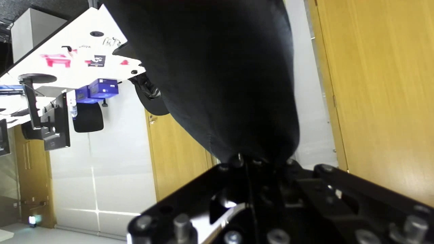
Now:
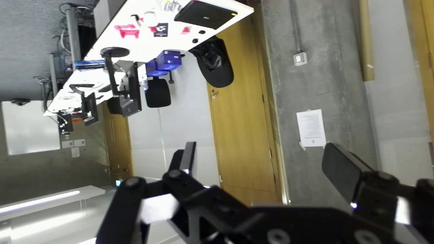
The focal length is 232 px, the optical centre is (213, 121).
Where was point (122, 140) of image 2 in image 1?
[40, 168]
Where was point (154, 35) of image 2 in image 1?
[89, 65]
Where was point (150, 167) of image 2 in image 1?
[76, 198]
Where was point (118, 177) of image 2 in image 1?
[33, 212]
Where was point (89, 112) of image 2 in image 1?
out of view
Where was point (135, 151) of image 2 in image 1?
[57, 180]
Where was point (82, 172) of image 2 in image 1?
out of view
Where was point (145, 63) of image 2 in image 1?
[76, 90]
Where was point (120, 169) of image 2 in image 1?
[36, 203]
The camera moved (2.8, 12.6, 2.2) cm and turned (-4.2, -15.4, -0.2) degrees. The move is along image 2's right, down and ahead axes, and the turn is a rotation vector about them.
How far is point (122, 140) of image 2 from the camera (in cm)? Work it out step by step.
In image 1: (40, 168)
Lens distortion: small
Corrected for the turn = (40, 168) rotated by (4.2, 15.4, 0.2) degrees = (124, 145)
Shift in y = 145 - 140 = 5 px, too small to triangulate
Depth ≈ 619.1 cm
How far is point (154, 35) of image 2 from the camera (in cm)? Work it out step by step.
In image 1: (89, 65)
Lens distortion: small
Corrected for the turn = (89, 65) rotated by (4.2, 15.4, 0.2) degrees = (159, 53)
Shift in y = 53 - 35 = 18 px
Pixels from centre = 53 - 121 = -68 px
Depth = (focal length * move down - pixels from centre * move ahead) / shift = (232 * 12.6 - (-68) * 2.2) / 18 = (2923.2 - (-149.6)) / 18 = 3072.8 / 18 = 170.7 cm
